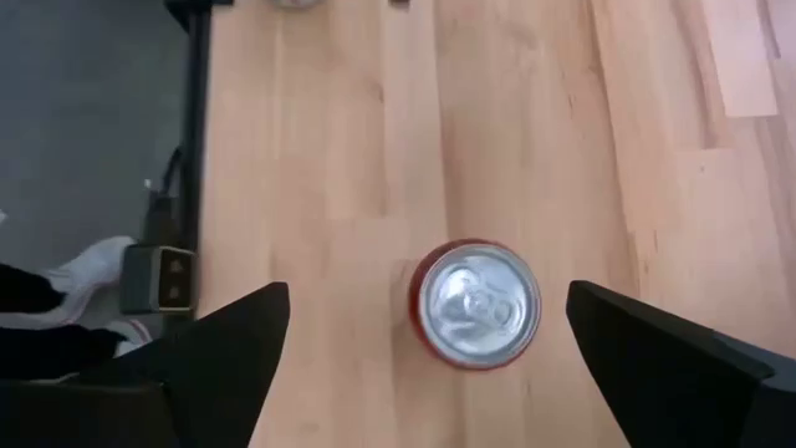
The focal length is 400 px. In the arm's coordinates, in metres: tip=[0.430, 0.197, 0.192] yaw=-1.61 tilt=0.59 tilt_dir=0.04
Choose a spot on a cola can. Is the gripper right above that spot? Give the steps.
Cola can: pixel (474, 288)
Where the gripper would land: (427, 305)
Error right in the picture ≈ 0.022 m
Error up in the picture ≈ 0.007 m
Picture right, in the arm's axes = (cos(yaw), sin(yaw)) = (cos(-1.61), sin(-1.61)) = (-0.039, -0.999)
Picture up, in the arm's axes = (-sin(yaw), cos(yaw)) = (0.999, -0.039)
Move = error right × picture right + error up × picture up = 0.022 × (-0.039, -0.999) + 0.007 × (0.999, -0.039) = (0.006, -0.022) m
New position = tip + move = (0.430, 0.197) + (0.006, -0.022) = (0.436, 0.175) m
Length of the move = √(0.006² + (-0.022)²) = 0.023 m
Lined up (within 0.02 m)? 0.023 ≥ 0.02, so no
